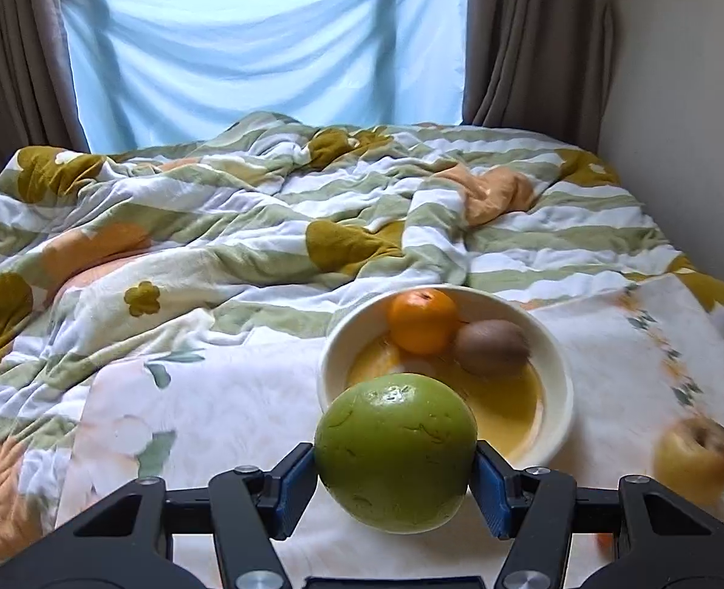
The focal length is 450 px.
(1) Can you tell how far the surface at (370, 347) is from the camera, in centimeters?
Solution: 37.7
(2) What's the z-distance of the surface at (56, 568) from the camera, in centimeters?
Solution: 5.2
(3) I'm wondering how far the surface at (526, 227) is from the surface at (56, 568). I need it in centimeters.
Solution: 90.5
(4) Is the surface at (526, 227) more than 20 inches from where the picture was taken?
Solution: yes
